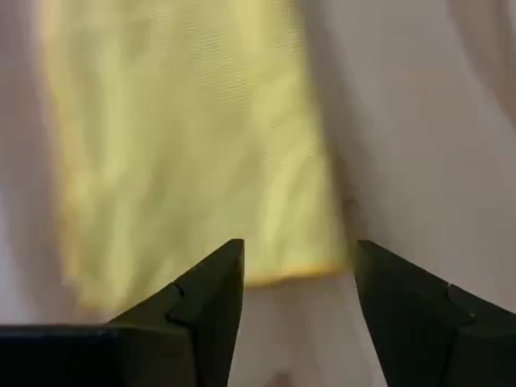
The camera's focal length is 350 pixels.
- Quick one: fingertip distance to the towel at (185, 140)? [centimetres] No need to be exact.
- 11 centimetres
